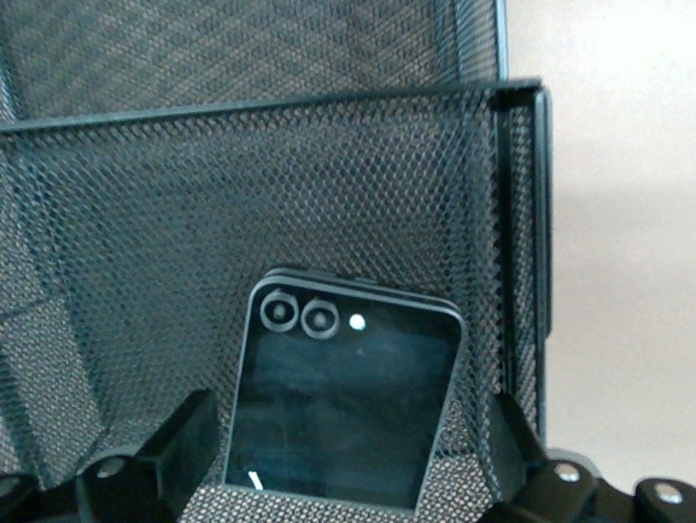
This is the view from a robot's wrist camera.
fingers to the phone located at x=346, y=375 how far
1.5 cm
